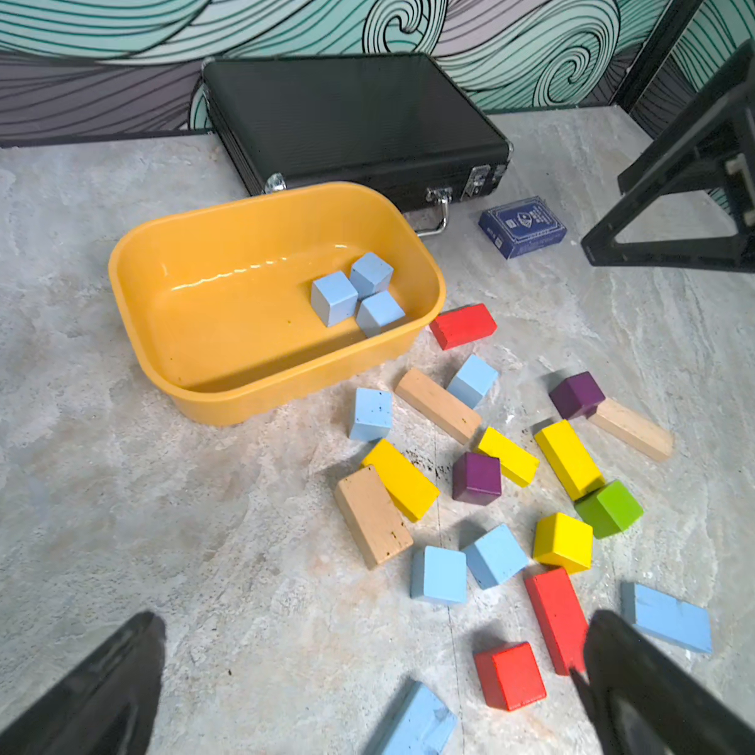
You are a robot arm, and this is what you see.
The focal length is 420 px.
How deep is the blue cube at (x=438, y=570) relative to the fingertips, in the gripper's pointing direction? The blue cube at (x=438, y=570) is 13.8cm ahead.
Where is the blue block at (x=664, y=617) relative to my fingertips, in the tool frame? Go 21.6cm right, 19.9cm down and 14.5cm forward.
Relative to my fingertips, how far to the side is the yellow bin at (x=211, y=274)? Should be 14.7cm left.
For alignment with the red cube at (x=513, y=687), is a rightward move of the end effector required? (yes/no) yes
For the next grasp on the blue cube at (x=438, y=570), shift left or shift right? My answer: right.
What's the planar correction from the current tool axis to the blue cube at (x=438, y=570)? Move 4.3cm right and 14.4cm down.
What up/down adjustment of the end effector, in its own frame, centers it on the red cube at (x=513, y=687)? You'd move 18.5cm down.
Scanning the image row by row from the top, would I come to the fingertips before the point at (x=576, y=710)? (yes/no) Yes.
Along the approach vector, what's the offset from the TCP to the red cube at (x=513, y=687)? Looks like 9.1cm.
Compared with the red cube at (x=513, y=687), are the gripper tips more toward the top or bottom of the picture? The gripper tips are nearer the top of the picture than the red cube at (x=513, y=687).
